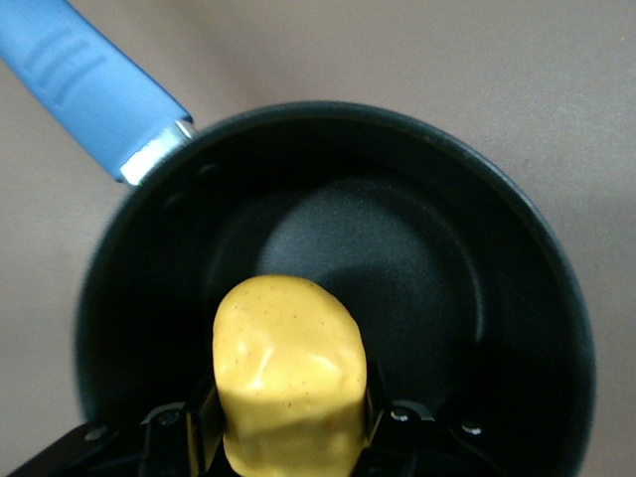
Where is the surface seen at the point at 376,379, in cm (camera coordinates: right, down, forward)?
(2.0, 5.1, 14.0)

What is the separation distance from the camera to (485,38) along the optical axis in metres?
0.189

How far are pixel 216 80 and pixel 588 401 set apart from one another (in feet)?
0.715

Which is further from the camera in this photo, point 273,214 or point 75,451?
point 273,214

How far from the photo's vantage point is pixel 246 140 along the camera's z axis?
0.128 m

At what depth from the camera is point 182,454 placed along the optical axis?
3.58 inches

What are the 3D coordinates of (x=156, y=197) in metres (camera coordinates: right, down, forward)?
(-0.055, -0.014, 0.128)

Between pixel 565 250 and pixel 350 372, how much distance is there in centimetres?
12.7

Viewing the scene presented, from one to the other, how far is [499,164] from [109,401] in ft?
0.637

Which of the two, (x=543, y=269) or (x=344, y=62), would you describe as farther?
(x=344, y=62)

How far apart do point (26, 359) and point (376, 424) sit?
23.9 cm

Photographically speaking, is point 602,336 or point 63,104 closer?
point 63,104

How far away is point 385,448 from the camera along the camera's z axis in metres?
0.094

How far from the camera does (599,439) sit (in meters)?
0.185

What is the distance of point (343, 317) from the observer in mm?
143

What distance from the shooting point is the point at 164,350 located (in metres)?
0.164

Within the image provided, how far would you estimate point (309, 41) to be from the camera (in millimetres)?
203

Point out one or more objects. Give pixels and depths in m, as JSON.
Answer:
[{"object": "potato", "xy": [288, 383], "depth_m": 0.128}]
